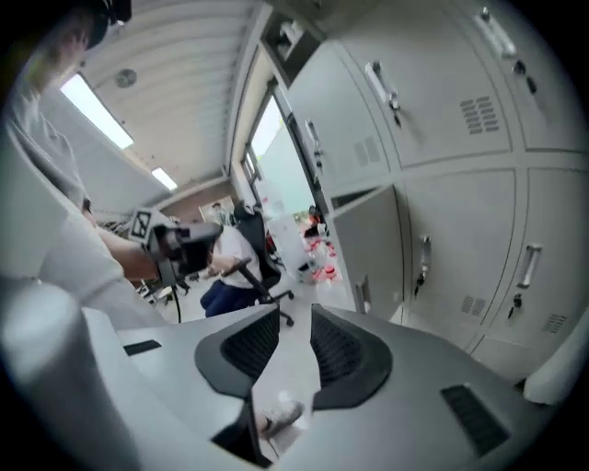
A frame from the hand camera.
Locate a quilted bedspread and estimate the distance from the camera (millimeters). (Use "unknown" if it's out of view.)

unknown

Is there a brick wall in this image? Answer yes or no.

No.

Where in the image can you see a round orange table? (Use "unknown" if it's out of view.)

unknown

Find any ajar door and give the pixel. (Use "unknown" if it's out of view.)

(368,243)

